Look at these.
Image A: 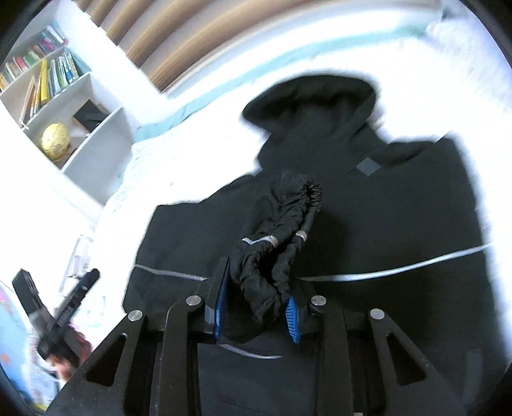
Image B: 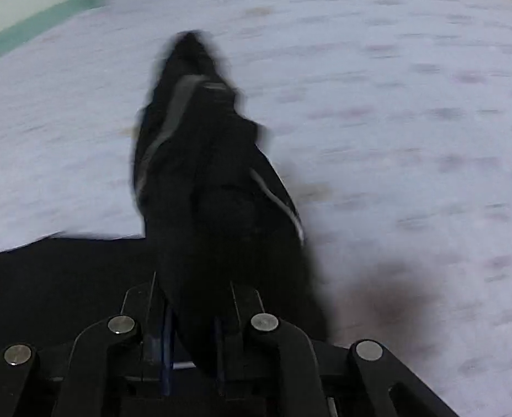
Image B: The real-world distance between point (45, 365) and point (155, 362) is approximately 2.7 centimetres.
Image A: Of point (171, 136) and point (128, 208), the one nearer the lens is point (128, 208).
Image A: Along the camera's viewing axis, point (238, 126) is 50.9 centimetres out.
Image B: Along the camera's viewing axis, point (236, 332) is 8.5 centimetres out.
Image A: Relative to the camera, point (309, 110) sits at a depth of 33.3 centimetres.
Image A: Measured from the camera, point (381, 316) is 6.3 centimetres away.
